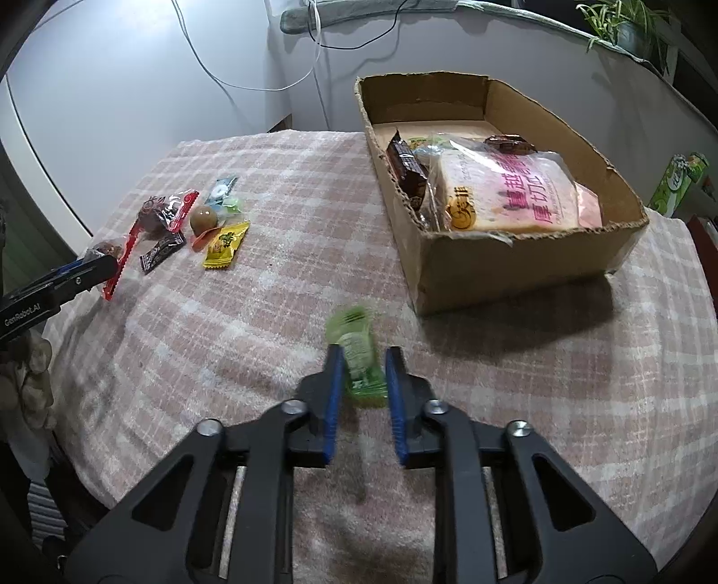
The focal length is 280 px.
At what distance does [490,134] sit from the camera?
25.2 centimetres

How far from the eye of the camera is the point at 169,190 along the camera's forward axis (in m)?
0.277

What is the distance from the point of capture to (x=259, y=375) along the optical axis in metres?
0.137

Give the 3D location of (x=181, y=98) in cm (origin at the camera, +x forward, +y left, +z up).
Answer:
(34.8, 33.7, 34.7)

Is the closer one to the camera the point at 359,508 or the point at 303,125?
the point at 359,508

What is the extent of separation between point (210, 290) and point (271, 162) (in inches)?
6.32

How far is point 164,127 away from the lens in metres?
0.342

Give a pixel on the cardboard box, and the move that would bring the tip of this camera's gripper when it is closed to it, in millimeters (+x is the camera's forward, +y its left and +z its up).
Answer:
(515, 274), offset (-10, -74, 41)

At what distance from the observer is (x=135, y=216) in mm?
260

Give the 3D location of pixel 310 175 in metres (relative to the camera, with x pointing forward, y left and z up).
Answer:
(0.239, 0.047, 0.100)

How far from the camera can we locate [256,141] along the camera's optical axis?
11.84 inches

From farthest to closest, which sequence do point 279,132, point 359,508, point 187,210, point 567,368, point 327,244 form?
1. point 279,132
2. point 187,210
3. point 327,244
4. point 567,368
5. point 359,508

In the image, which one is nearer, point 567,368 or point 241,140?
point 567,368

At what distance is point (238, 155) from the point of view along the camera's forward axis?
29.0 centimetres

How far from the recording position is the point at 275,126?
0.673 metres

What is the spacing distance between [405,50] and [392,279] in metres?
0.605

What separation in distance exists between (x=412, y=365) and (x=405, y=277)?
5.3 cm
